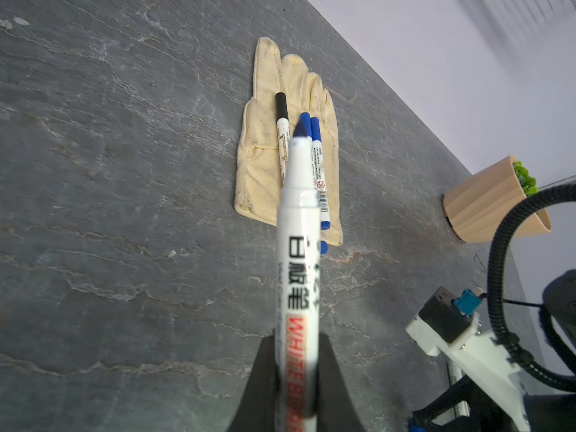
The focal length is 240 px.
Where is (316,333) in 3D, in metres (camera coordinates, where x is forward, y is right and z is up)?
(0.069, 0.008, -0.031)

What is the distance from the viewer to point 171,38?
9.67 inches

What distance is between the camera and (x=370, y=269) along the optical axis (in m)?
0.300

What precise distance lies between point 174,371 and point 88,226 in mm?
104

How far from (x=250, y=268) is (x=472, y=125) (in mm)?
669

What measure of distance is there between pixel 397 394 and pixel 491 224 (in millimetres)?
331

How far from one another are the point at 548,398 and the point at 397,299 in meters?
0.143

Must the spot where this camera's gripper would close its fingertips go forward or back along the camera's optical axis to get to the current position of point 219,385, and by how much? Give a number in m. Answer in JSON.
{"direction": "forward", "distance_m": 0.076}

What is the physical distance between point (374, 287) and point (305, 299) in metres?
0.255

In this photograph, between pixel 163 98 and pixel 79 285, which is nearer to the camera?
pixel 79 285

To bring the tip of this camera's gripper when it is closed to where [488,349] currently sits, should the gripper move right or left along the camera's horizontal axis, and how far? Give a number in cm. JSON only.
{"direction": "right", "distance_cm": 16.1}

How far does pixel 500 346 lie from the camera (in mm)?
196

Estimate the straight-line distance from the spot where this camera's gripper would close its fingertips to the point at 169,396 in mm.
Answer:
110

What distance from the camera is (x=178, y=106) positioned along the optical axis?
22.5 cm

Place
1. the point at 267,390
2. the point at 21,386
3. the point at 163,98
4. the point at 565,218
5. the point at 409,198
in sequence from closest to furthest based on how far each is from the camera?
the point at 267,390, the point at 21,386, the point at 163,98, the point at 409,198, the point at 565,218

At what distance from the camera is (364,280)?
287mm

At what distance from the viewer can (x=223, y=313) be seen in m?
0.187

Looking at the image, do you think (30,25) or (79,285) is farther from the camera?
(30,25)

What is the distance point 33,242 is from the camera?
14.2 centimetres

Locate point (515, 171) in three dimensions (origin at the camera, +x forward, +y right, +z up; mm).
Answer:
(401, 379, 69)

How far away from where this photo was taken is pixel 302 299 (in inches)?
2.61

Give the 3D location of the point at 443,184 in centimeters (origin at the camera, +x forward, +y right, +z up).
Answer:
(53.2, 34.3, 6.4)

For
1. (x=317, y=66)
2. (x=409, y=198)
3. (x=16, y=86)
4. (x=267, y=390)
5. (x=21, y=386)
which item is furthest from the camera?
(x=409, y=198)

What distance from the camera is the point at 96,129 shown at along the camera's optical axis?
0.590 ft

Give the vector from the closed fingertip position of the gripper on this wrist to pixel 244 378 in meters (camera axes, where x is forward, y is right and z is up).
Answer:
(0.086, -0.032, -0.062)

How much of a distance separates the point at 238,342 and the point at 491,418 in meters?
0.198

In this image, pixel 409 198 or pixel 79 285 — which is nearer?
pixel 79 285
